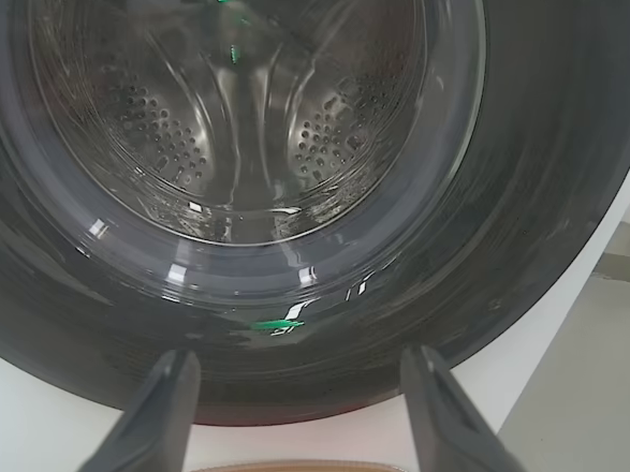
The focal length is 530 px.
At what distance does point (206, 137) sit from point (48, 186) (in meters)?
0.110

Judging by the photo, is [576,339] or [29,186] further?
[576,339]

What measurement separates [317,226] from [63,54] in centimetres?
20.1

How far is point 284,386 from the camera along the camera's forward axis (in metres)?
0.383

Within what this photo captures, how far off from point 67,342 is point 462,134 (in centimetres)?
29.4

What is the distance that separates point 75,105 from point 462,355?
318 mm

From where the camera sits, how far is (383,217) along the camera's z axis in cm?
38.6

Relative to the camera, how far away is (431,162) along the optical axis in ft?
1.163

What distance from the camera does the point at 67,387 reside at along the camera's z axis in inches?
14.68

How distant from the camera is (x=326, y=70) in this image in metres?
0.347

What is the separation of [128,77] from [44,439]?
1.055 ft

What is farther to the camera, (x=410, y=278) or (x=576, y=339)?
(x=576, y=339)

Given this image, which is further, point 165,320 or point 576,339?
point 576,339

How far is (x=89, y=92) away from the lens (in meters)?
0.342

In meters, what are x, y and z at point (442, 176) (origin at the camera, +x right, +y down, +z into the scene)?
(0.083, -0.039, 0.351)

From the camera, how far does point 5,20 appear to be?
0.298 metres

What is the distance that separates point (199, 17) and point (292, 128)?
0.296 ft

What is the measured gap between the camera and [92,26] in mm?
323

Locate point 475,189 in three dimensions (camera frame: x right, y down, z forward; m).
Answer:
(0.101, -0.029, 0.339)

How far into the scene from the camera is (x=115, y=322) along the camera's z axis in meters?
0.360

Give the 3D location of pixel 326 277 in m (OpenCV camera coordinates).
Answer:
(0.008, 0.031, 0.396)
